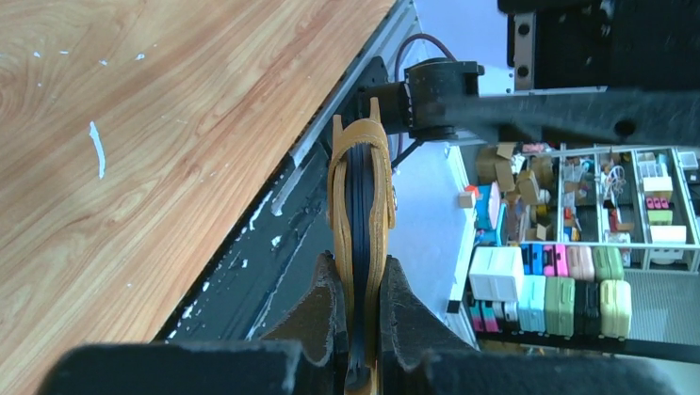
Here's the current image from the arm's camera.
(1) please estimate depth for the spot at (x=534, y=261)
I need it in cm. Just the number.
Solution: 410.5
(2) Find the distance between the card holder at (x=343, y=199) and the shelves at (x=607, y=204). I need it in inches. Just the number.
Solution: 201.4
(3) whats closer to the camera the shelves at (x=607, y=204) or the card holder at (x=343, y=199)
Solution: card holder
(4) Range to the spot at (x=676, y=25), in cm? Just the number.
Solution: 15.4
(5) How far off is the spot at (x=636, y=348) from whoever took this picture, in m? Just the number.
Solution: 3.843
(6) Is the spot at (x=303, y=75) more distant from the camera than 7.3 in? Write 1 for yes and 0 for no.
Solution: 1
